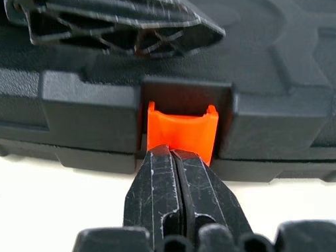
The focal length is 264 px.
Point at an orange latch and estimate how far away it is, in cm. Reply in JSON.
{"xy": [181, 130], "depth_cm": 9.6}
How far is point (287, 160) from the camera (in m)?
0.12
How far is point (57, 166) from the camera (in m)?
0.15
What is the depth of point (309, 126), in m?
0.11
